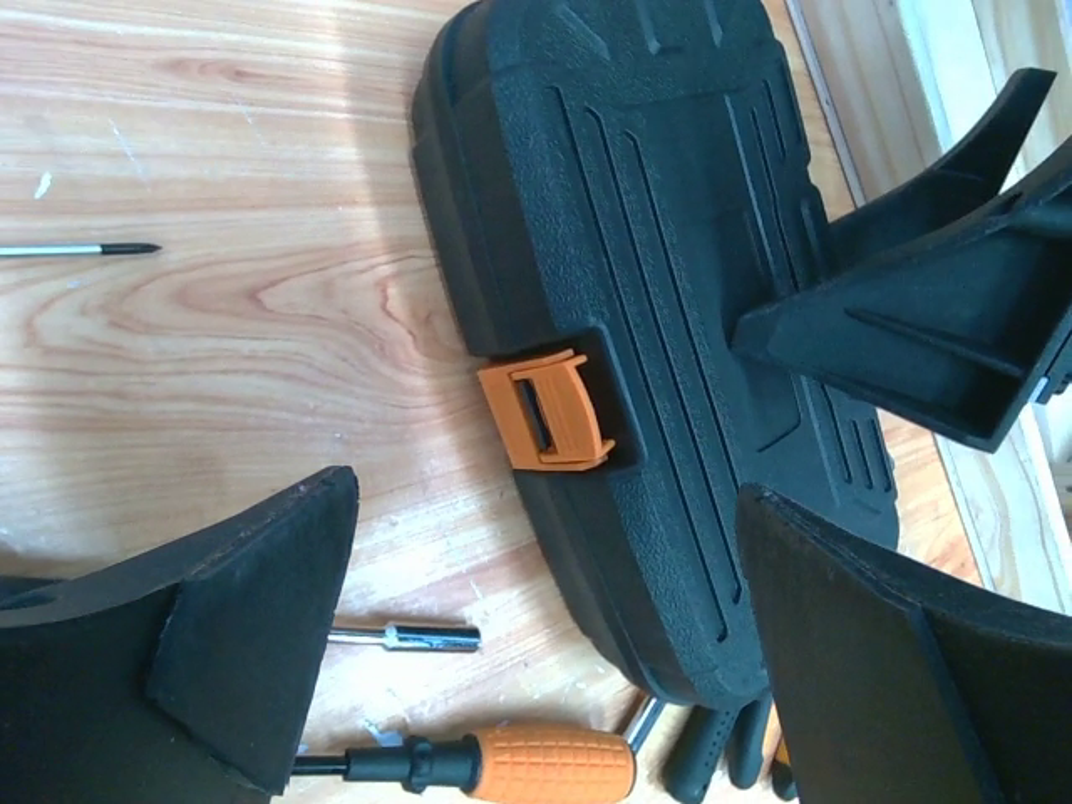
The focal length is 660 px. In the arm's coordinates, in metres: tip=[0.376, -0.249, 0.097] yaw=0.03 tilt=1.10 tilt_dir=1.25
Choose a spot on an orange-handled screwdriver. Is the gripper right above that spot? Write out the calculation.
Orange-handled screwdriver: at (511, 762)
Where the gripper would land: (403, 485)
Error right in the picture ~ 0.034 m
Error up in the picture ~ -0.090 m
Picture right, in the arm's axes = (cos(yaw), sin(yaw)) = (cos(0.03), sin(0.03)) = (1.000, 0.030)
Picture up, in the arm's axes = (-sin(yaw), cos(yaw)) = (-0.030, 1.000)
Move = error right * picture right + error up * picture up = 0.034 * (1.000, 0.030) + (-0.090) * (-0.030, 1.000) = (0.037, -0.089) m
Target = tip + move = (0.376, -0.249) + (0.037, -0.089) = (0.413, -0.338) m
Length of the move = sqrt(0.037**2 + (-0.089)**2) = 0.096 m
Lined up (within 0.02 m)? 0.096 >= 0.02, so no
